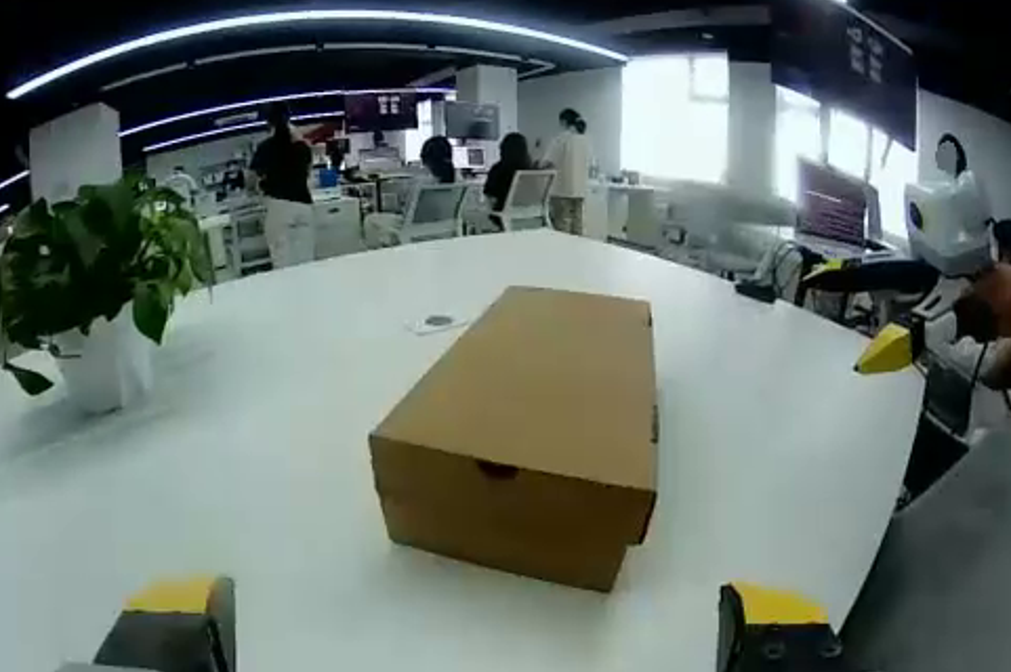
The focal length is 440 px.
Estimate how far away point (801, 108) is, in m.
2.858
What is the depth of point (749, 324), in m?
0.648
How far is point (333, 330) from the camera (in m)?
0.629
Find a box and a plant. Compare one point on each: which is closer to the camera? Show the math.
Box: pixel (516, 452), depth ≈ 22.6 cm
Plant: pixel (118, 244), depth ≈ 35.5 cm
Depths: 22.6 < 35.5
Closer to the camera: box
